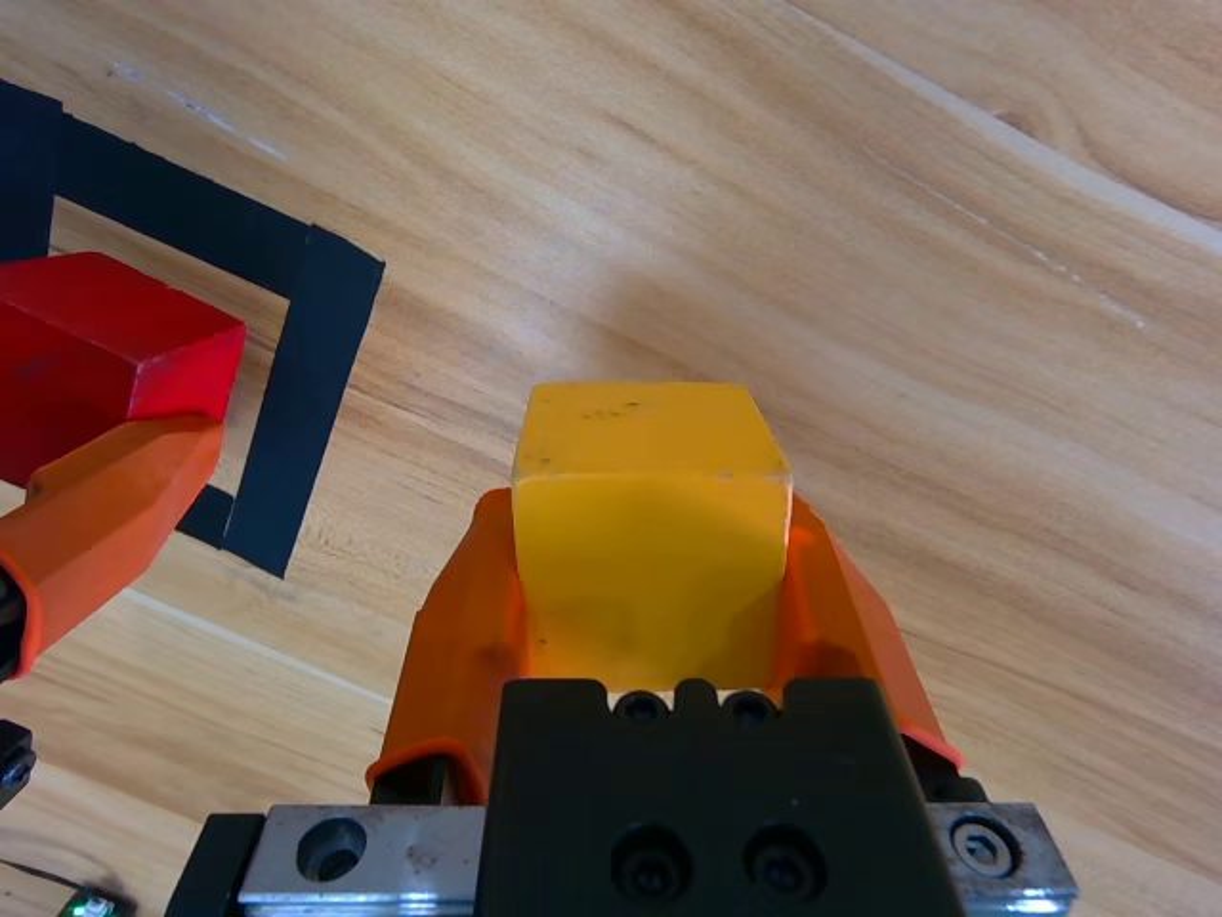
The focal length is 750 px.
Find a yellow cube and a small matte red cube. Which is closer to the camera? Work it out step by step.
Yellow cube: at (652, 486), depth ~ 11.1 cm
Small matte red cube: at (107, 348), depth ~ 14.5 cm
Depths: 11.1 < 14.5
Closer to the camera: yellow cube
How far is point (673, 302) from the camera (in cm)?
18.1
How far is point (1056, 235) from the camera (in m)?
0.166
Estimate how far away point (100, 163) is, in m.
0.180
